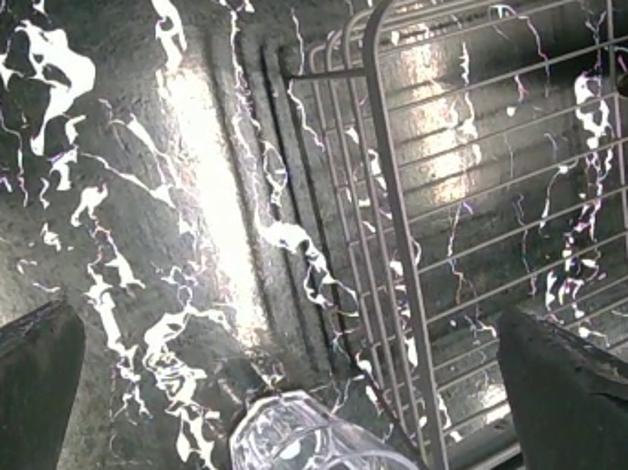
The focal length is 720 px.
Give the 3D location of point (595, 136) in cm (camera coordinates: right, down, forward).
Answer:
(18.0, -6.3, 45.8)

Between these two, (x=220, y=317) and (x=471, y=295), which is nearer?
(x=220, y=317)

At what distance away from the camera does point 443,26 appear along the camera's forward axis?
0.396 meters

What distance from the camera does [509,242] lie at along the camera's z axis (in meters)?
0.447

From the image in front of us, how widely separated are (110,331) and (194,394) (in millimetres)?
59

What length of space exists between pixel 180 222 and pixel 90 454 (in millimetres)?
128

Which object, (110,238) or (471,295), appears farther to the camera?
(471,295)

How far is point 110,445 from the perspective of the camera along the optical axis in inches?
14.47

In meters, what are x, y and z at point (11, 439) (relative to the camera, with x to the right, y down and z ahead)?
(-0.048, 0.032, 0.112)

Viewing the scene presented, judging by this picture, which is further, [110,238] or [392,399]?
[392,399]

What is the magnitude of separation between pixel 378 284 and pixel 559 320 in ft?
0.475

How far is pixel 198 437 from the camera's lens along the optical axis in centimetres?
38.7

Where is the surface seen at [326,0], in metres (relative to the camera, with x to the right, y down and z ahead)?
(0.006, -0.120, 0.365)

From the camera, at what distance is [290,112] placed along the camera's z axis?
1.211 feet

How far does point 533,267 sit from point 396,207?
21.4 centimetres

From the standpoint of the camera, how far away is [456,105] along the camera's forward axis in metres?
0.410

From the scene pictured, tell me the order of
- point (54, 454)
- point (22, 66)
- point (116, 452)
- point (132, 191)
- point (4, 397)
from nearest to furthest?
1. point (4, 397)
2. point (54, 454)
3. point (22, 66)
4. point (132, 191)
5. point (116, 452)

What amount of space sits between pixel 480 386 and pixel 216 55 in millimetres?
268

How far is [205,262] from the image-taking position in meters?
0.368

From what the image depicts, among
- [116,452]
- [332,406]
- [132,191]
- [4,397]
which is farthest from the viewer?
[332,406]

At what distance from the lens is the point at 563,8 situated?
42.6cm

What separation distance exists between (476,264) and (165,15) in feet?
0.768

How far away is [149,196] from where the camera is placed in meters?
0.349
